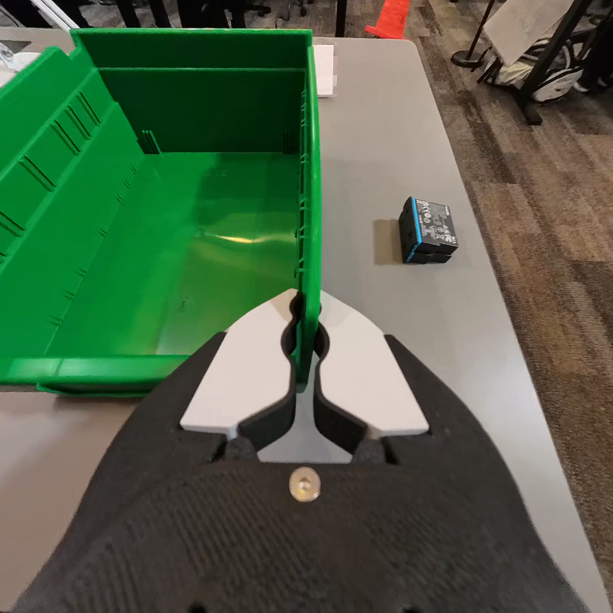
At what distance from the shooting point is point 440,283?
0.734 ft

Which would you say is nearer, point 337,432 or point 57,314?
point 337,432

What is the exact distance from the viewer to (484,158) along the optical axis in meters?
1.47

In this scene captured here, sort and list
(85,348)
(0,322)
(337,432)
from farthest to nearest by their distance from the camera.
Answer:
(85,348) → (0,322) → (337,432)

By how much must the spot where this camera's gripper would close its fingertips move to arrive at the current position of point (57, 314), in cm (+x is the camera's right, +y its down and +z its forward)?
(-19.2, 1.3, 5.3)

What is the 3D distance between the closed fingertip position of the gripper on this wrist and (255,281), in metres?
0.09

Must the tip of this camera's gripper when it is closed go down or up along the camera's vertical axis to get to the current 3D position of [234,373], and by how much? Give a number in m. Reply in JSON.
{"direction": "down", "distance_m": 0.028}

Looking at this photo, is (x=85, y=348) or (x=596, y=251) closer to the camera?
(x=85, y=348)

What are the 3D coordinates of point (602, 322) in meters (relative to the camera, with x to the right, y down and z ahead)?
(1.133, 0.061, 0.985)

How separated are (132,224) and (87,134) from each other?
0.267 ft

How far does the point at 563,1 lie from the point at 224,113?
8.110 ft

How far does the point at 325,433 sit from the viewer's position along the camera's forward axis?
3.01 inches

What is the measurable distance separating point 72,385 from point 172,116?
0.927ft

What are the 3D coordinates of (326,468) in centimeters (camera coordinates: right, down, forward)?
(0.4, 3.3, 5.3)

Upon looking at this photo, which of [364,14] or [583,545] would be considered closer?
[583,545]

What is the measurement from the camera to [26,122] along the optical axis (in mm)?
184

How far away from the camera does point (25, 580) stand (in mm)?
134

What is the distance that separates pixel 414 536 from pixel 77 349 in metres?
0.24

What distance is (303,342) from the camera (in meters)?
0.11

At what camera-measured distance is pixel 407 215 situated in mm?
235

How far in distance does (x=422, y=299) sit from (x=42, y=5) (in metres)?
0.55

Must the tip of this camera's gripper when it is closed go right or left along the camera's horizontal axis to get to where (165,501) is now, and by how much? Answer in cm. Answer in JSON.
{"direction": "left", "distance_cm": 2.6}

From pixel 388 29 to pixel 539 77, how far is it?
124.7 cm

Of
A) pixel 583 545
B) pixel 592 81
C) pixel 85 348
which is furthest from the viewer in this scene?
pixel 592 81

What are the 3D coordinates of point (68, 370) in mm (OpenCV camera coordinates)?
(-125, 34, 135)

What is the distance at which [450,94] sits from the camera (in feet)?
5.95

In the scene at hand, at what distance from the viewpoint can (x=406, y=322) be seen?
0.21 m
